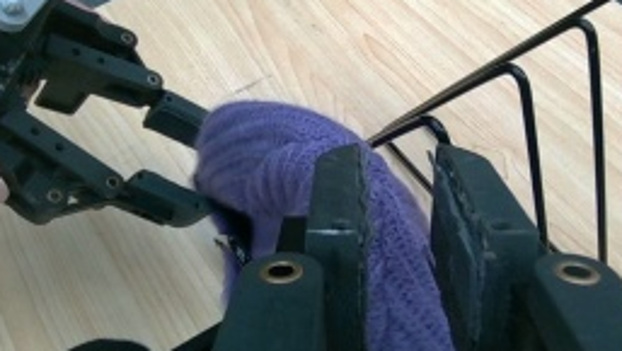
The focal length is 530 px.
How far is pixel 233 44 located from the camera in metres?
0.407

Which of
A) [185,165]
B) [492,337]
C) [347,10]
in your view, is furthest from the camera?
[347,10]

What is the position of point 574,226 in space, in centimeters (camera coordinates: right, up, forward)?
(16.0, -3.1, 30.9)

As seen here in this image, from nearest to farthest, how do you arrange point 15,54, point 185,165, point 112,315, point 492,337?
point 492,337
point 15,54
point 112,315
point 185,165

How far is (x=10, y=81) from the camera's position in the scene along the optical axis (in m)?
0.198

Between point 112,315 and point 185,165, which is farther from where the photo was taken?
point 185,165

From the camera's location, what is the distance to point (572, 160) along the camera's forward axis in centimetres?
33.0

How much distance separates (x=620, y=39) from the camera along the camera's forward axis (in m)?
0.376

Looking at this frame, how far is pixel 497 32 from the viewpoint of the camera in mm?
390

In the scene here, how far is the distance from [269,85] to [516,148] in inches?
7.02

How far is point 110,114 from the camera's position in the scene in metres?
0.385

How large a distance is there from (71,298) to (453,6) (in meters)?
0.338

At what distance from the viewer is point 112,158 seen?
36.6 centimetres

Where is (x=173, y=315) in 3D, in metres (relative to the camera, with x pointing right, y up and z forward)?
(-0.077, -0.079, 0.308)

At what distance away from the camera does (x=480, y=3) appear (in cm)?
40.7

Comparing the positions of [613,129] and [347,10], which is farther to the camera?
[347,10]

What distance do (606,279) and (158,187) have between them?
7.45 inches

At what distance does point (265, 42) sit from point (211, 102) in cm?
6.6

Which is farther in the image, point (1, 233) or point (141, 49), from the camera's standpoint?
point (141, 49)

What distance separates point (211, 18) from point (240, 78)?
0.231 ft

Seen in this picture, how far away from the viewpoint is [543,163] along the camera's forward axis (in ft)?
1.088

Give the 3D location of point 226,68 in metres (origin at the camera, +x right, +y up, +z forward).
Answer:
(-0.062, 0.080, 0.396)

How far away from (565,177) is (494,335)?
0.286 meters
